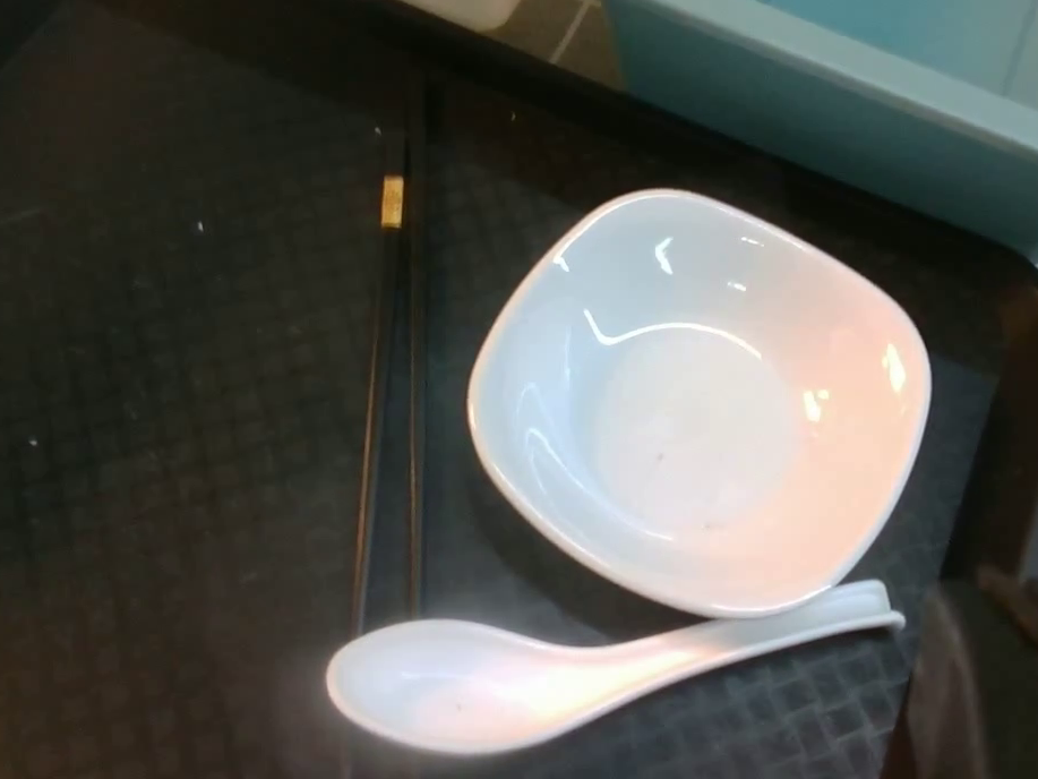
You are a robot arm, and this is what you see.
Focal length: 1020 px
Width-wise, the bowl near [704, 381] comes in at 12.9 cm.
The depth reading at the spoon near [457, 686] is 27.5 cm.
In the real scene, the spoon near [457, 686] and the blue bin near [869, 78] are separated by 20.1 cm, point to point.
